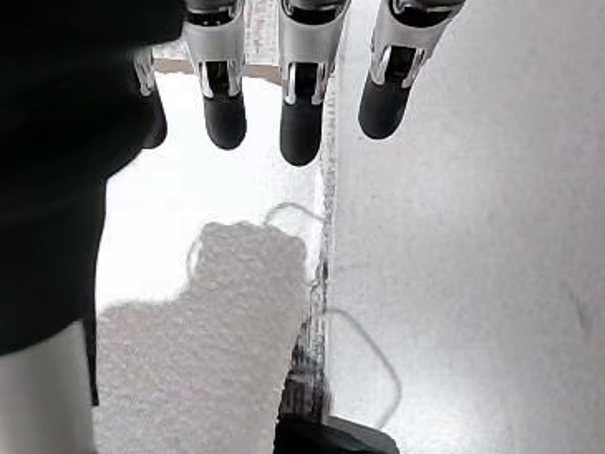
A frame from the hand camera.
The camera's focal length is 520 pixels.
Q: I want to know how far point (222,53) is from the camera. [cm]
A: about 16.1 cm
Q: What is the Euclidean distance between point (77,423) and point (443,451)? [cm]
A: about 51.5 cm
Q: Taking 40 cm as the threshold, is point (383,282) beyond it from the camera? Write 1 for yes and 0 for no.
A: 1
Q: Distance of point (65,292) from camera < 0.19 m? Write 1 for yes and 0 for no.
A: 1
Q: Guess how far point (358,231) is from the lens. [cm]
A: about 58.0 cm
